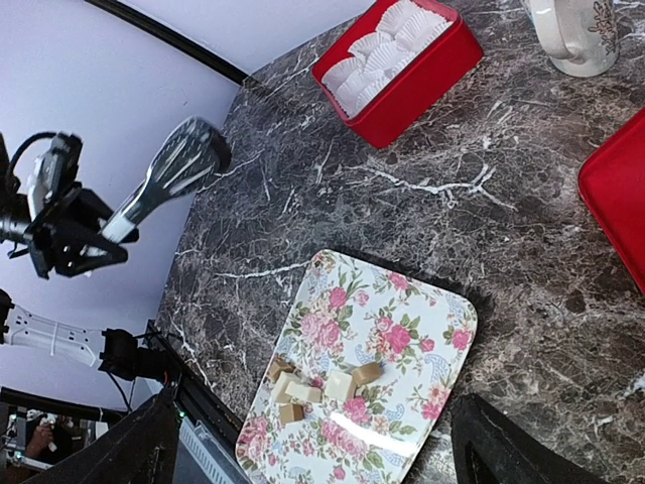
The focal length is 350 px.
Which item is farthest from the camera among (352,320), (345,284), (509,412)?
(345,284)

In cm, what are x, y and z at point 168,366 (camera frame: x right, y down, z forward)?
(-28.9, 24.7, 62.1)

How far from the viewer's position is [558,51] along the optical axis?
16.9 centimetres

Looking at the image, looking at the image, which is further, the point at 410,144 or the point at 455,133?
the point at 410,144

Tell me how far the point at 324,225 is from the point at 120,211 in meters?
0.239

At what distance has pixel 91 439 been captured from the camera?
0.952 meters

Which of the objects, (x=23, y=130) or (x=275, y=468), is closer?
(x=275, y=468)

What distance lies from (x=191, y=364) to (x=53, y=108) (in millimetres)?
673

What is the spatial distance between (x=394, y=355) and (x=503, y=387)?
0.341 ft

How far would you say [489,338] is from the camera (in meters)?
0.239

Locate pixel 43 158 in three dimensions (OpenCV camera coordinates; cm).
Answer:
(-23.9, -7.4, 23.6)

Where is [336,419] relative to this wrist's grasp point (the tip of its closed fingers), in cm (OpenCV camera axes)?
(2.2, 12.3, 21.7)

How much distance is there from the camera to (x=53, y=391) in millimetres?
648

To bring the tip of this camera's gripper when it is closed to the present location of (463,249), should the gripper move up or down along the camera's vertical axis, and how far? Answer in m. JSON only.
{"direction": "up", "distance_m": 0.046}

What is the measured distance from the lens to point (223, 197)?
68.9cm

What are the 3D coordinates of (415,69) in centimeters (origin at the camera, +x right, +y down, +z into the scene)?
(10.6, -18.0, 31.7)

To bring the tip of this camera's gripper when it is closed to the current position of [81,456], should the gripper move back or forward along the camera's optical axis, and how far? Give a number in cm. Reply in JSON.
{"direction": "back", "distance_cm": 3.9}

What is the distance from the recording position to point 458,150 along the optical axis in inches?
12.36

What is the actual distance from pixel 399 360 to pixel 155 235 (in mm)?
708

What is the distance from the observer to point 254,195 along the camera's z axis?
590 millimetres

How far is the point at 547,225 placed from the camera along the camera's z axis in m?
0.228

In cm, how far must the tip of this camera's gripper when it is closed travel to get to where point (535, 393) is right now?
19.7

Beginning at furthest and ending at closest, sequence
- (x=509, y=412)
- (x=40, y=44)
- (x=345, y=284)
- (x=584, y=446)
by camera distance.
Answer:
(x=40, y=44) → (x=345, y=284) → (x=509, y=412) → (x=584, y=446)

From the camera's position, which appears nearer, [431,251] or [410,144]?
[431,251]

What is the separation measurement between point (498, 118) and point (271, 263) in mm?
344

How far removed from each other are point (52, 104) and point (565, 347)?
992 mm

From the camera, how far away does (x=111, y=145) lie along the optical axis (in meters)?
0.723
